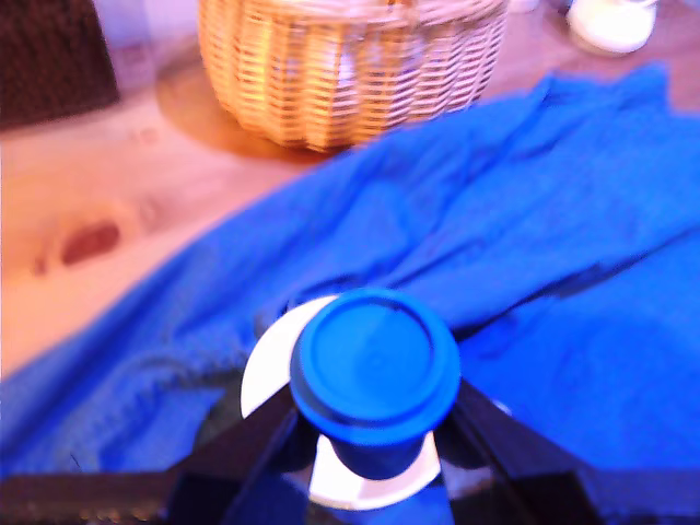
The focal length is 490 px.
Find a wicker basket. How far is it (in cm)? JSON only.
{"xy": [312, 73], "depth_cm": 30.3}
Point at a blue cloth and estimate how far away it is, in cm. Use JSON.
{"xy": [536, 213], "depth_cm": 30.5}
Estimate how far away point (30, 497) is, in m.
0.056
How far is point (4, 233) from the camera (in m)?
0.303
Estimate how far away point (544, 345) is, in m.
0.286
